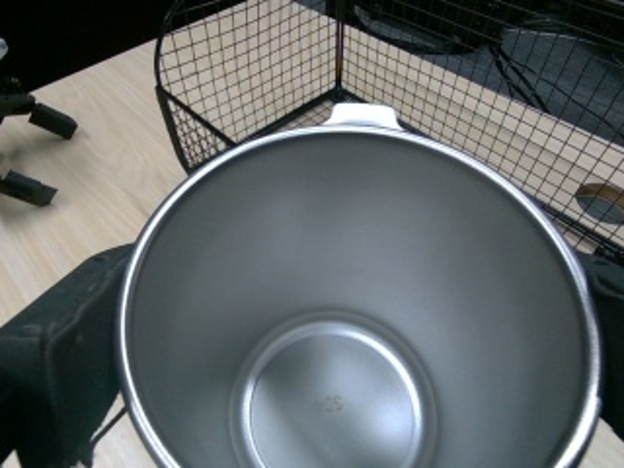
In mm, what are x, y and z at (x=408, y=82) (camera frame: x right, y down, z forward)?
(111, -174, 489)

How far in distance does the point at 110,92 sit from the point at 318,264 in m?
0.488

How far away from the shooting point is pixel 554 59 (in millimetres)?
1649

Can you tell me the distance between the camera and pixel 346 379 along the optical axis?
10.2cm

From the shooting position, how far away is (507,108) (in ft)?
1.464

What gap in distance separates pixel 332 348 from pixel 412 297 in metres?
0.024

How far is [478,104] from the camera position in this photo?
437mm

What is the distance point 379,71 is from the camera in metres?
0.507

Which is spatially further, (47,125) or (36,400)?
(47,125)

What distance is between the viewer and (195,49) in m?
0.550

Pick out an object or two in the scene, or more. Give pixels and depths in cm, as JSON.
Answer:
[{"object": "basket", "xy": [279, 67], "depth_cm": 51.7}, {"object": "cup", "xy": [357, 293], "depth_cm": 10.6}]

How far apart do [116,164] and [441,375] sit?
400mm

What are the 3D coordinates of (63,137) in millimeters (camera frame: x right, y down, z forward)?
(-259, -101, 433)

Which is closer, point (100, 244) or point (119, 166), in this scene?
point (100, 244)

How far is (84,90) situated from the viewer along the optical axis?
1.618 ft

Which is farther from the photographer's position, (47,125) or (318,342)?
(47,125)

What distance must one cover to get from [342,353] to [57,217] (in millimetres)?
356

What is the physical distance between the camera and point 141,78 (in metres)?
0.505
